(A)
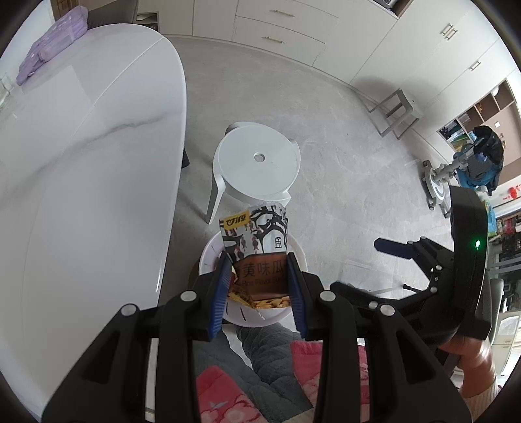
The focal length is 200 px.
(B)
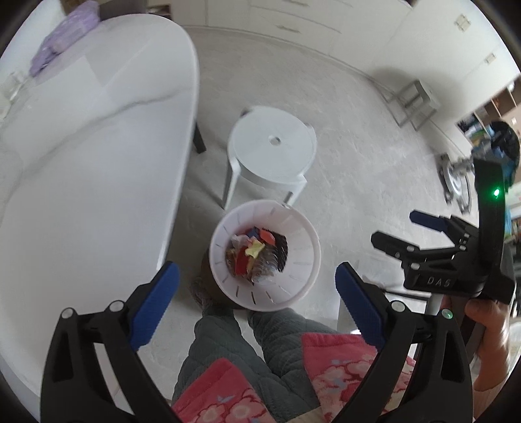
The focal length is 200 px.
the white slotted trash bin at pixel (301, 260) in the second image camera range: 51.8 cm
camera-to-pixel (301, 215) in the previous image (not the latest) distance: 107.9 cm
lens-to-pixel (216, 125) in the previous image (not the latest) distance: 112.4 cm
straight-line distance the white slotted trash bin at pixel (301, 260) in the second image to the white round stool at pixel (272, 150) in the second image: 33.7 cm
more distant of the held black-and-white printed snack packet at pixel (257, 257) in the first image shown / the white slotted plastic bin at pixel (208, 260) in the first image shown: the white slotted plastic bin
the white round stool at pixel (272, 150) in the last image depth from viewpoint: 59.3 cm
